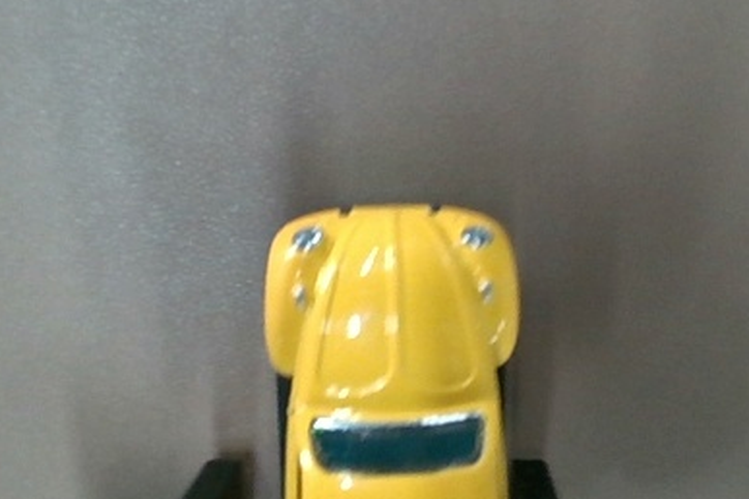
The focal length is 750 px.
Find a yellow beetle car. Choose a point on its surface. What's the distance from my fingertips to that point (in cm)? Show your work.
Where the fingertips would meet: at (375, 495), depth ~ 16.4 cm
Yellow beetle car: at (391, 300), depth ~ 11.6 cm
Forward = object depth - fingertip depth = 11.6 - 16.4 = -4.8 cm
Right of the fingertips ~ 0.6 cm
Down from the fingertips ~ -4.8 cm
Total distance = sqrt(forward**2 + right**2 + down**2) = sqrt((-4.8)**2 + 0.6**2 + (-4.8)**2) = 6.8 cm
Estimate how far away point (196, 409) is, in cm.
15.0
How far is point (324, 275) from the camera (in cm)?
12.2
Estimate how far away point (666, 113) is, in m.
0.152
